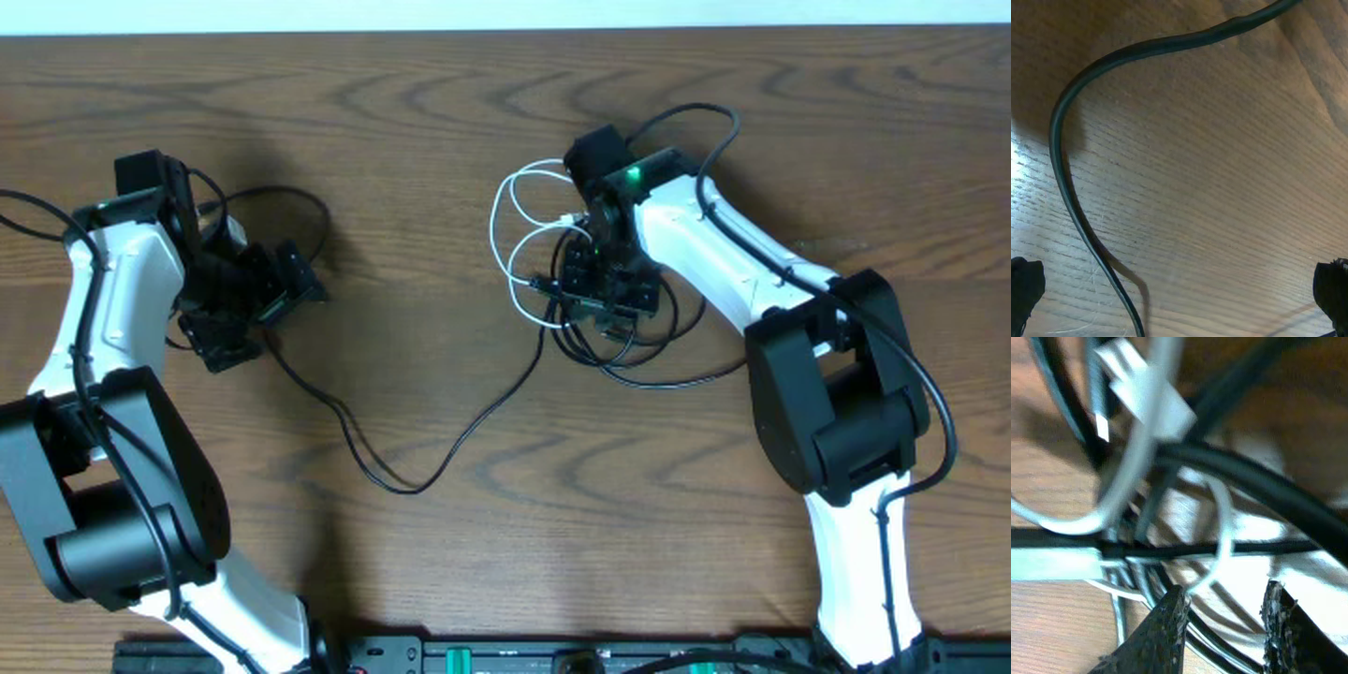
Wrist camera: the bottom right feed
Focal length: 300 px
- Wrist image vertical direction from the tool axis for the white connector at (1142, 387): up
- the grey USB plug at (1026, 562) horizontal side vs hand: left
- the grey USB plug at (1026, 562) forward offset from the gripper tips along the tool axis: 0.5 inches
- the white connector at (1142, 387) distance from lens: 2.9 inches
